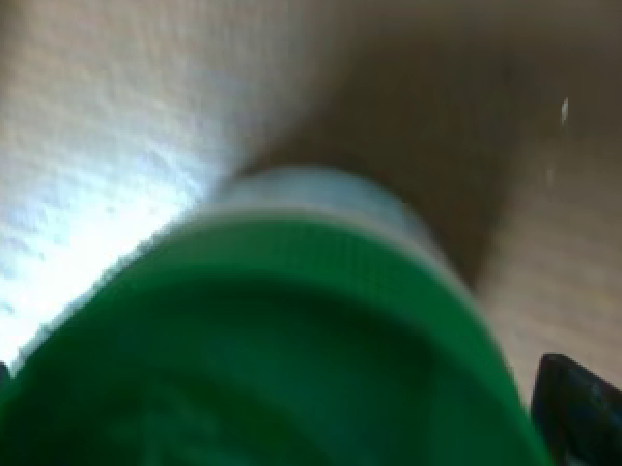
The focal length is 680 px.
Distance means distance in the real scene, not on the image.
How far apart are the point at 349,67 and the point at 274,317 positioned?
0.087 metres

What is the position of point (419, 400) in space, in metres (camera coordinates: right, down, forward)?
(0.011, 0.017, 0.072)

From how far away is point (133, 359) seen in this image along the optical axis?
0.235 feet

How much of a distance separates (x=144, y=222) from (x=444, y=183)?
0.224 ft

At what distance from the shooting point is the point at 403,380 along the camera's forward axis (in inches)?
2.81

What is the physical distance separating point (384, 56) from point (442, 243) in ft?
0.139

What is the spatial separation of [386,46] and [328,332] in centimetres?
8.9

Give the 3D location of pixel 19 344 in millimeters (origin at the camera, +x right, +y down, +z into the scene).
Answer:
(-71, 27, 162)

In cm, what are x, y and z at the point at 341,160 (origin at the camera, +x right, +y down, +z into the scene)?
(0.6, -1.6, 14.8)

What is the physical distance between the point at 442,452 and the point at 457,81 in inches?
3.60

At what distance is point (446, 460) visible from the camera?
7.3 centimetres

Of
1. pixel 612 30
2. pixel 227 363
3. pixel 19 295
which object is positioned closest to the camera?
pixel 227 363

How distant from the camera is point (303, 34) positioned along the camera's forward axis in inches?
5.65

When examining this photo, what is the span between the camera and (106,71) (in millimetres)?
148

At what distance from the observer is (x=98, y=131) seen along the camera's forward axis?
0.151 m

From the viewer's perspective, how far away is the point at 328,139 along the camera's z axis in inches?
5.81

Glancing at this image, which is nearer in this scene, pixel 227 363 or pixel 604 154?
pixel 227 363

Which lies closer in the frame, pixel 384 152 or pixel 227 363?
pixel 227 363

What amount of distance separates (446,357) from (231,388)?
2.2 centimetres

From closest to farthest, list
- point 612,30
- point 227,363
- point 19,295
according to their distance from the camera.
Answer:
point 227,363 → point 612,30 → point 19,295

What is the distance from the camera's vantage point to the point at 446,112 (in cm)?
14.5

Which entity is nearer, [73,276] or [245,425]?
[245,425]

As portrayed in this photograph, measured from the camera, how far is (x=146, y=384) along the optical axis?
72 millimetres
